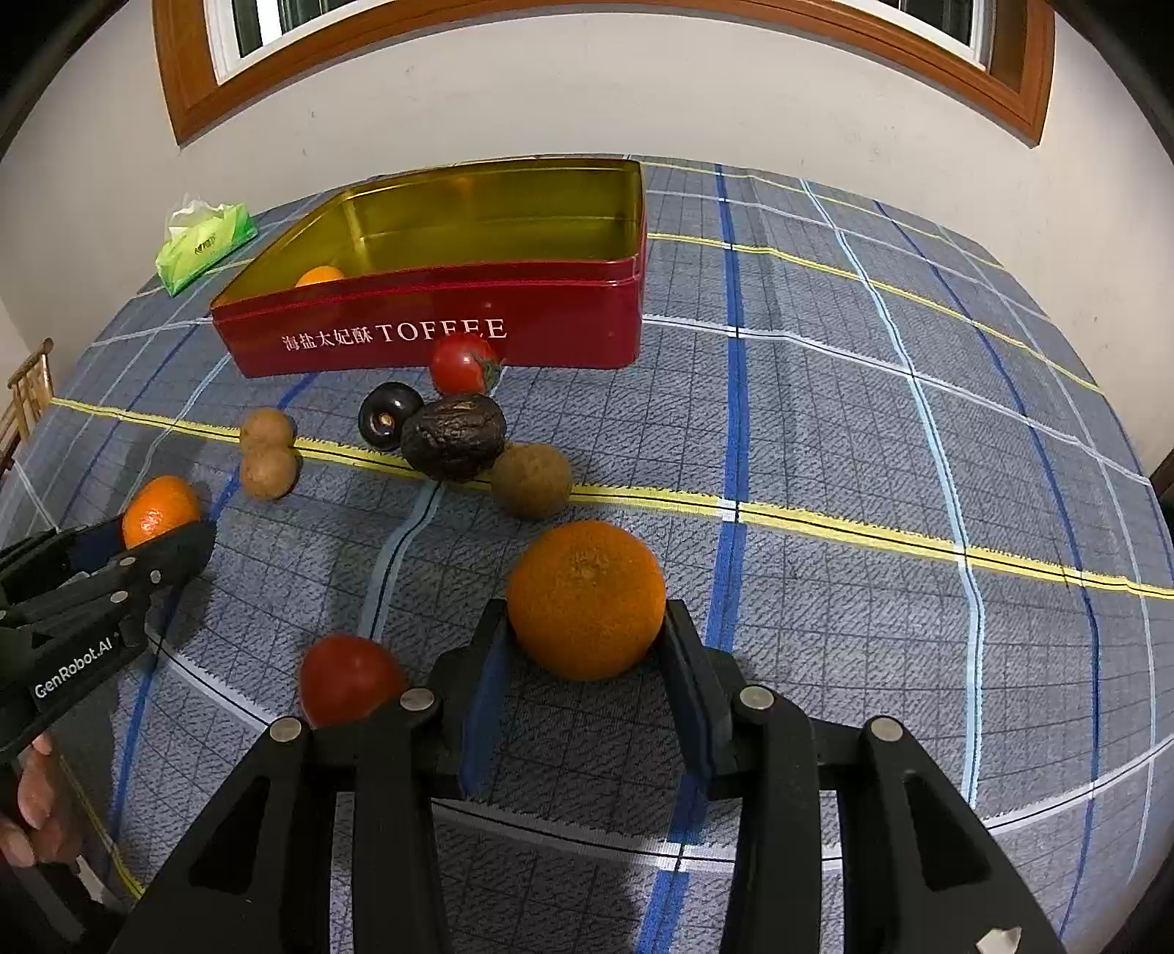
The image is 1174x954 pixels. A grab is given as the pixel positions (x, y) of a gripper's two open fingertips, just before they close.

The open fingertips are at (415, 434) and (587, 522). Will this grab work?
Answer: No

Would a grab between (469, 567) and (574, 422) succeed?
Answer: Yes

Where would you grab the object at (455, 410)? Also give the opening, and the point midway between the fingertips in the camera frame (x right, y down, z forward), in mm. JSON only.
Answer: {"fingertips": [[406, 528], [539, 401]], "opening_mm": 70, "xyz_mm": [-38, -14, 156]}

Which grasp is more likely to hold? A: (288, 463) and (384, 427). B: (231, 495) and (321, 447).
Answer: B

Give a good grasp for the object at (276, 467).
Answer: [[232, 488], [318, 438]]

